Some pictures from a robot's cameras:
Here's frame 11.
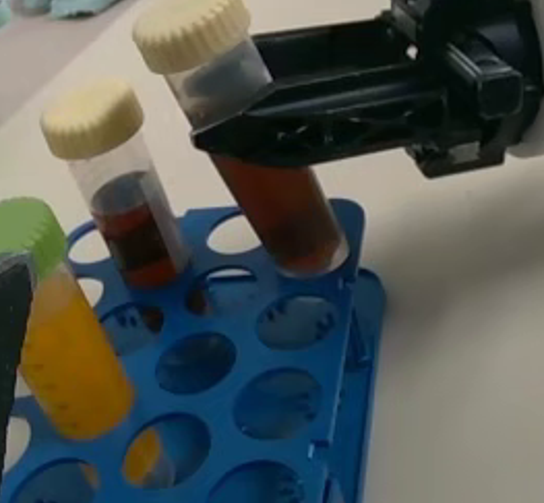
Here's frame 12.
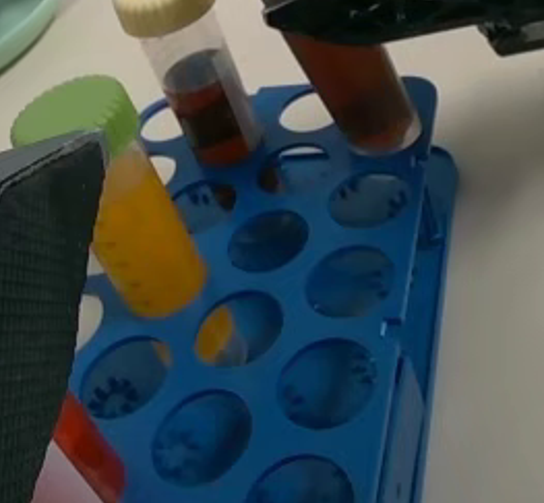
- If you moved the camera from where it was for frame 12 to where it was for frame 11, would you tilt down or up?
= up
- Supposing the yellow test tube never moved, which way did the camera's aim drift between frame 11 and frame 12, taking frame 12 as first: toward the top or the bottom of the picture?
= the top
